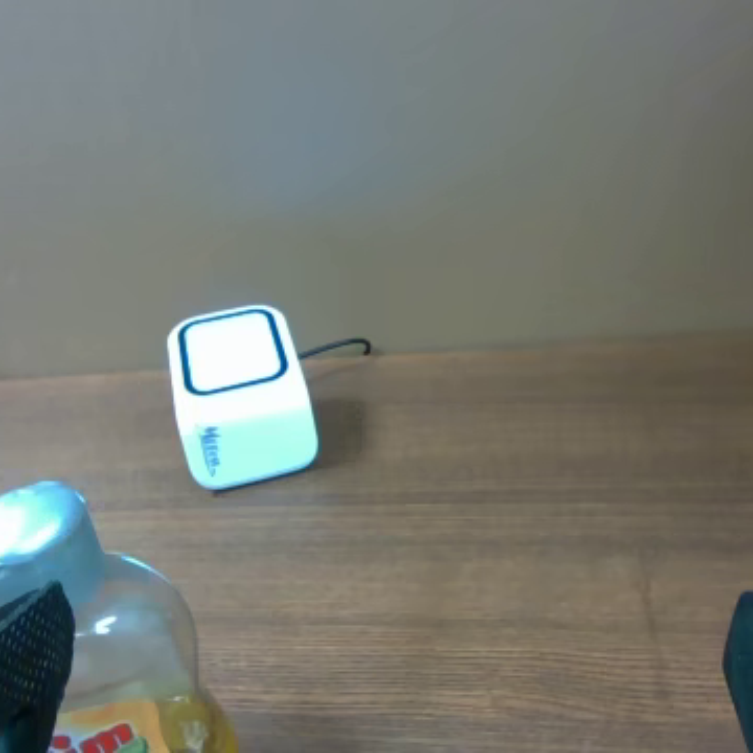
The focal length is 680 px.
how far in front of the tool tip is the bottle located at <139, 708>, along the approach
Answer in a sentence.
The forward offset of the bottle located at <139, 708> from the gripper's fingertips along the gripper's pointing direction is 3.7 cm.
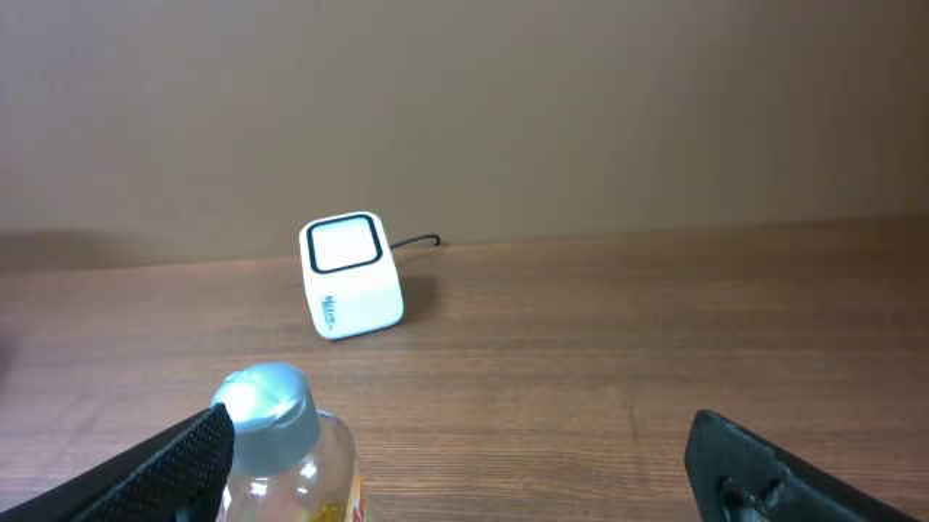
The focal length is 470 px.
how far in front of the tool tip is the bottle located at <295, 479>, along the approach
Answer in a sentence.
The forward offset of the bottle located at <295, 479> from the gripper's fingertips along the gripper's pointing direction is 3.9 cm.
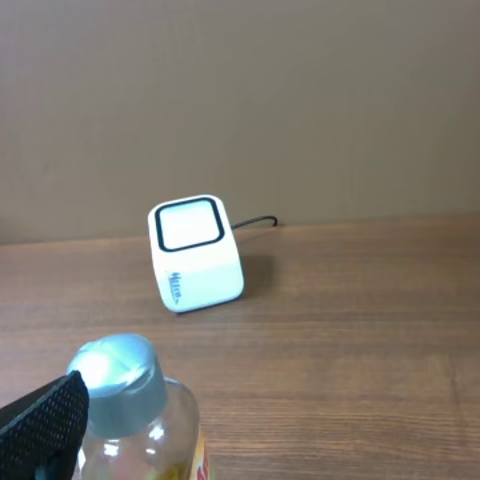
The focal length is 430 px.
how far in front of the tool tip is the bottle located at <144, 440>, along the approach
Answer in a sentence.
The forward offset of the bottle located at <144, 440> from the gripper's fingertips along the gripper's pointing direction is 3.9 cm.
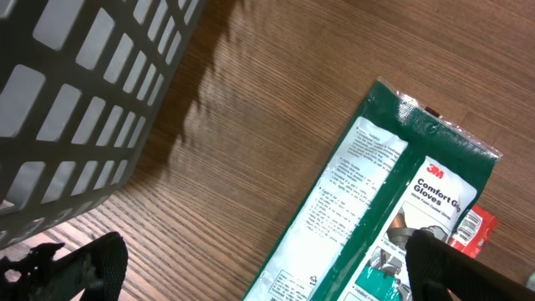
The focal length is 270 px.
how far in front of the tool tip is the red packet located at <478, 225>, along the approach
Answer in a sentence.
The forward offset of the red packet located at <478, 225> from the gripper's fingertips along the gripper's pointing direction is 12.5 cm.
